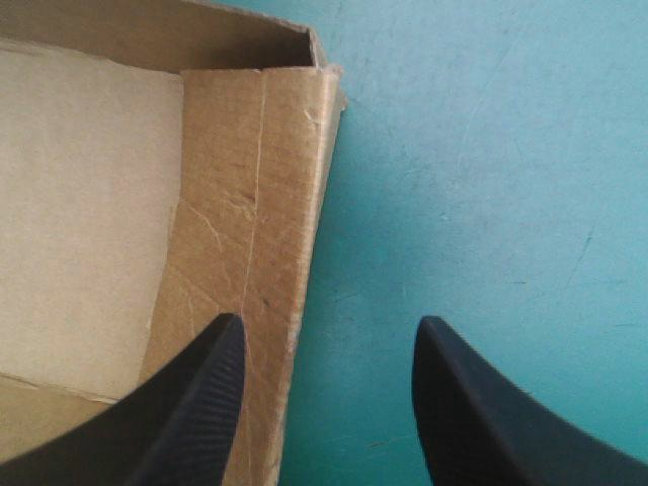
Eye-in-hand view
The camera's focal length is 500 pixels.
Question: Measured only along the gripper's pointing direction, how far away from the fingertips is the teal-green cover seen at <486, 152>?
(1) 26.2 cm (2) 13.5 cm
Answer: 2

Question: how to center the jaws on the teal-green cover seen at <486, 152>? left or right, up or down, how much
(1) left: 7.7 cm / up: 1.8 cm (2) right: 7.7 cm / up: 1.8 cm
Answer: 2

